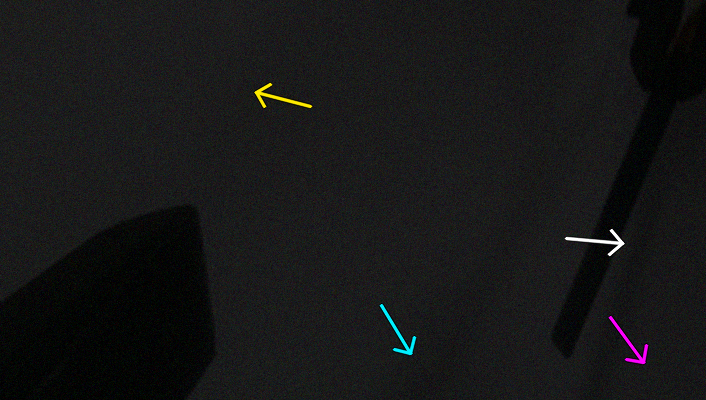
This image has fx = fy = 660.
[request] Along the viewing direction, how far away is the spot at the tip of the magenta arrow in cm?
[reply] 17.0
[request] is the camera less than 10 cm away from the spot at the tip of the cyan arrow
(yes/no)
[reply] no
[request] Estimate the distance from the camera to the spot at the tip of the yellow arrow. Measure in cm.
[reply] 24.4
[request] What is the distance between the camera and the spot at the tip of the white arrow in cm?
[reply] 19.4
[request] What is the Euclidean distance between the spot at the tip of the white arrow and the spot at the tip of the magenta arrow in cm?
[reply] 3.9
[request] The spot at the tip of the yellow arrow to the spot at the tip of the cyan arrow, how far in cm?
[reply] 11.5
